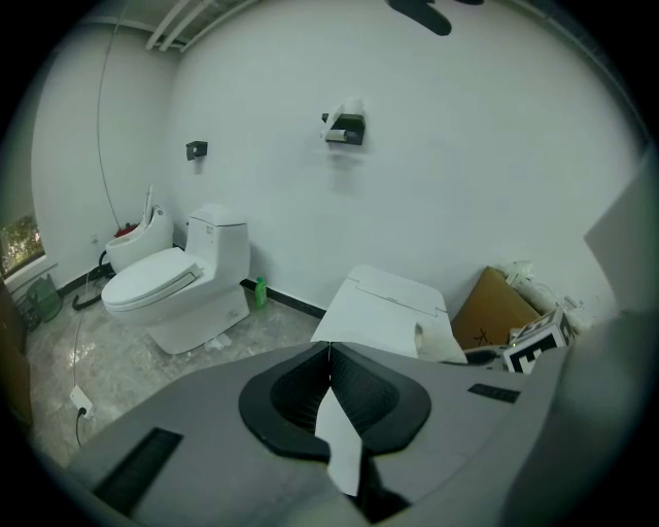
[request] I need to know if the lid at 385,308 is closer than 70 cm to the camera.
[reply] Yes
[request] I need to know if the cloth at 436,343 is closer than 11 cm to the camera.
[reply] No
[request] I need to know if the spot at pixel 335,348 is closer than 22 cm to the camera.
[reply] Yes
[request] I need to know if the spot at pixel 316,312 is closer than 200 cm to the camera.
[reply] Yes
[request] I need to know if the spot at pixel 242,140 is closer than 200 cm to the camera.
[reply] Yes
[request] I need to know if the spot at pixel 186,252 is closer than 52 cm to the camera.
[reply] No
